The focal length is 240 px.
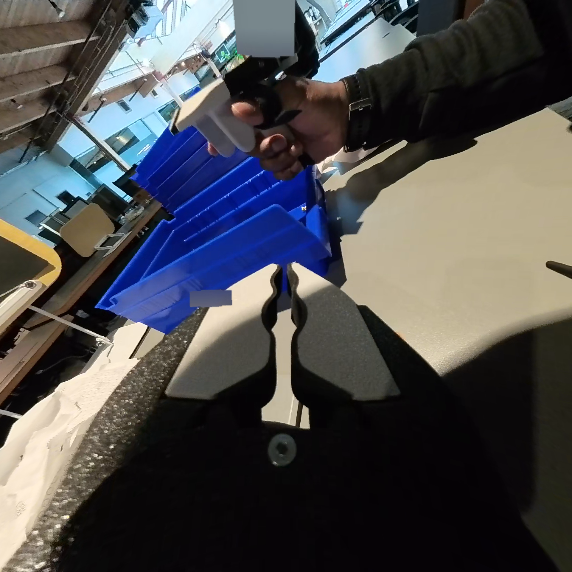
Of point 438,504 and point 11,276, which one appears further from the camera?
point 11,276

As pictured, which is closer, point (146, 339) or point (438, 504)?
point (438, 504)

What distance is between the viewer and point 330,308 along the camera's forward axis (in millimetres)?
93

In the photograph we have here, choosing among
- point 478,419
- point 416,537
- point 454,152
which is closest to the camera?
point 416,537

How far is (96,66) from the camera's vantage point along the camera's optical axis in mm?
4773

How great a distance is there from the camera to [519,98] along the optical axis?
241 millimetres

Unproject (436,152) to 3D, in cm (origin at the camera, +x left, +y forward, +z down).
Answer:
(-18.4, 29.3, -16.3)

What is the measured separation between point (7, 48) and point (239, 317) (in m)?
6.60

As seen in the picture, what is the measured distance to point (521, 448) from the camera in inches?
4.45

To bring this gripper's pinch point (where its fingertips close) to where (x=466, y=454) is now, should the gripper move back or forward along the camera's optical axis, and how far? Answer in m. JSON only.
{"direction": "back", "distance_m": 0.091}

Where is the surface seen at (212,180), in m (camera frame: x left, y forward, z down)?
(0.178, 0.579, -0.253)

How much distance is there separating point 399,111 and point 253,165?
0.20m

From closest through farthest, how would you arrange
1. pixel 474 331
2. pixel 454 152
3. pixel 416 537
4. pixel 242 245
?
pixel 416 537, pixel 474 331, pixel 242 245, pixel 454 152

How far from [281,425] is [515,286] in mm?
186

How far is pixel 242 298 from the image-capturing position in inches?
3.85

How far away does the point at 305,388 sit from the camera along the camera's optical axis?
70 mm

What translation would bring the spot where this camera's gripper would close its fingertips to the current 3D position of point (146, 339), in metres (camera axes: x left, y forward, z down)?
(0.235, 0.262, 0.101)

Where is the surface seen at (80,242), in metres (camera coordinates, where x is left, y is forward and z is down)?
(1.337, 1.562, -0.280)

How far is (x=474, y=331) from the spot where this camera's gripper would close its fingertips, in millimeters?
128

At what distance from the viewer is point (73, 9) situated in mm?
4237

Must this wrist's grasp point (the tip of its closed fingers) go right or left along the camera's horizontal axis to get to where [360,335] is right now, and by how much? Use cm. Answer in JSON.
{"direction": "right", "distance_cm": 2.6}

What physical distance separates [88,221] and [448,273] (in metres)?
2.09

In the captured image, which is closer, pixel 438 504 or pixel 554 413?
pixel 438 504

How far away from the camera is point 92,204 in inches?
65.09

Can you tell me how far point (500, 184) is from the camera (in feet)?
0.70

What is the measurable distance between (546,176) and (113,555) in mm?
312

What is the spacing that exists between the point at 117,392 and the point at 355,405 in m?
0.06
